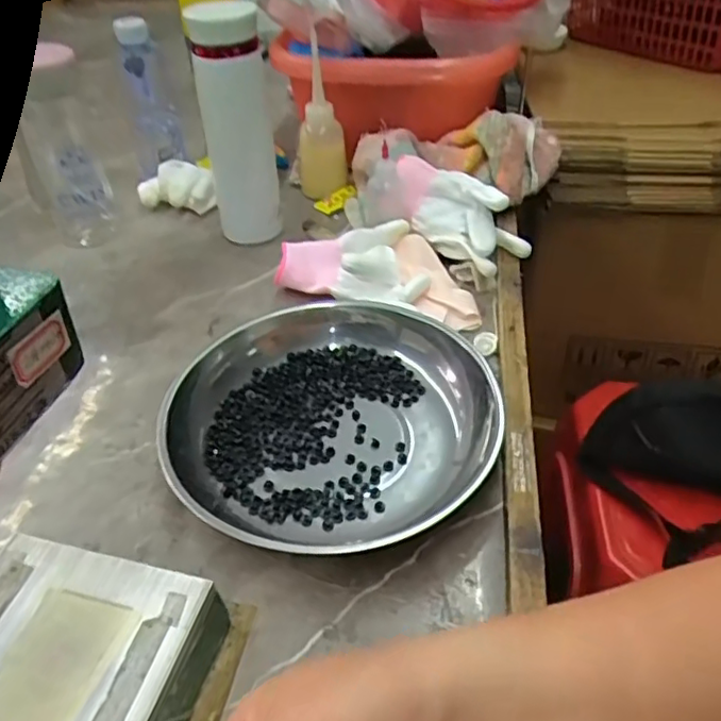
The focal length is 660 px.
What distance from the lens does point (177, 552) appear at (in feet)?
1.336

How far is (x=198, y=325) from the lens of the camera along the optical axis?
22.85 inches

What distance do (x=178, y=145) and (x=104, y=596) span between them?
57.5 centimetres

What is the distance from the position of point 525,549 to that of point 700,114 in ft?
1.745

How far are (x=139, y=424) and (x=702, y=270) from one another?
0.633 m

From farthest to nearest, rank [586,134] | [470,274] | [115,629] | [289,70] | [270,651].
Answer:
[289,70] → [586,134] → [470,274] → [270,651] → [115,629]

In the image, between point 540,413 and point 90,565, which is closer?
point 90,565

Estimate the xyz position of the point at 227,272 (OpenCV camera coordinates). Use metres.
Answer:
(-0.129, -0.085, 0.632)

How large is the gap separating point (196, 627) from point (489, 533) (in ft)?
0.602

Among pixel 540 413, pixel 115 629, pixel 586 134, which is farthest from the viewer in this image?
pixel 540 413

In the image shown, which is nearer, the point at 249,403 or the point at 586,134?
the point at 249,403

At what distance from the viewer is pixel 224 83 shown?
57.4cm

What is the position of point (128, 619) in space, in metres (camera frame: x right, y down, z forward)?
(-0.115, 0.128, 0.324)

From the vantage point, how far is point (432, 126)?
2.346 ft

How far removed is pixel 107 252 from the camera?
681 mm

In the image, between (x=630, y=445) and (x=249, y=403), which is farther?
(x=630, y=445)

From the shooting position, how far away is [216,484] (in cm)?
44.1

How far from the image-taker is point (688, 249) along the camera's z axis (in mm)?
716

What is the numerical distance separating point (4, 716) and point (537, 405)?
717 mm

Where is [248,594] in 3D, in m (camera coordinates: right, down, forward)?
(-0.066, 0.137, 0.384)

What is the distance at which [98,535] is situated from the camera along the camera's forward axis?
42.1 cm

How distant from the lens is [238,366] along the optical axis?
0.459 meters

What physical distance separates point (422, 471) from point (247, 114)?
0.365m
